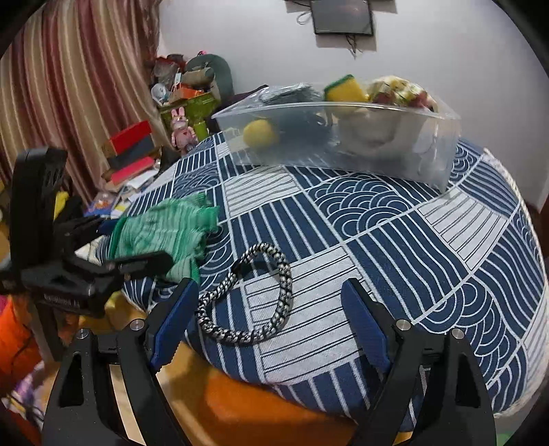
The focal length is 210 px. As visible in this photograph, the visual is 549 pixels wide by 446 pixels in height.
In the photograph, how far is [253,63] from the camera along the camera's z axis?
4.279ft

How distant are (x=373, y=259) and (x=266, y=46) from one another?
1738 millimetres

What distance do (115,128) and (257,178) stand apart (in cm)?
178.7

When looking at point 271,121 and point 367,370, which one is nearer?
point 367,370

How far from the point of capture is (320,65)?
1138mm

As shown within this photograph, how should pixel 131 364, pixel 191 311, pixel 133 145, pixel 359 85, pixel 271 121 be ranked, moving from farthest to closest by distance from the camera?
pixel 133 145, pixel 271 121, pixel 359 85, pixel 191 311, pixel 131 364

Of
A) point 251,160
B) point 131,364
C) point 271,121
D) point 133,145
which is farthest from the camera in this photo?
point 133,145

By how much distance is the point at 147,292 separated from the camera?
147mm

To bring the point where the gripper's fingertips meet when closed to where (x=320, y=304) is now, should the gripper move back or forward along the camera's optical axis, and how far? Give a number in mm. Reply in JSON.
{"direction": "back", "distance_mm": 20}

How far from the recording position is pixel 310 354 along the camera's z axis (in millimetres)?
90

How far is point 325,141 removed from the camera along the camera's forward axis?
0.604 ft

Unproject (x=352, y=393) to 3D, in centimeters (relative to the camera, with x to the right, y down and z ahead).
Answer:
(3.9, 7.6, 7.0)

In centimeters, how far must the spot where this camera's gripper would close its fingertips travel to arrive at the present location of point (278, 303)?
1.8

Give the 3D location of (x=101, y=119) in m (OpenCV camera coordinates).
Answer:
(-1.316, -0.856, 1.113)

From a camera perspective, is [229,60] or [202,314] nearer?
[202,314]

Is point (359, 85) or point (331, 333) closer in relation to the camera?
point (331, 333)

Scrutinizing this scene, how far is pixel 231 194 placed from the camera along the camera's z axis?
0.222m

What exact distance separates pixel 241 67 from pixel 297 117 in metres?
1.708

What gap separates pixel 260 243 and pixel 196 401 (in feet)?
0.391

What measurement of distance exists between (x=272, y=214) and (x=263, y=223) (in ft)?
0.037

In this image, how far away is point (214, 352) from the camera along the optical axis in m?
0.102

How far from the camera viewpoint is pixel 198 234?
159 millimetres

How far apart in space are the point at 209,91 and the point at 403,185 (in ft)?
5.734

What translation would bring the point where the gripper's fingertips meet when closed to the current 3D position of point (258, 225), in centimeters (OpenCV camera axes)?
(-0.9, -3.9, 4.4)

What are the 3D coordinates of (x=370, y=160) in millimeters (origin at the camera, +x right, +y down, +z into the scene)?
(96, -64, 175)

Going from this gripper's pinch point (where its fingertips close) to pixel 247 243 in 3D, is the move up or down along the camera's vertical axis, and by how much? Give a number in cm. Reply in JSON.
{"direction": "up", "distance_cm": 2.5}

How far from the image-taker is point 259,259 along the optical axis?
14.5 centimetres
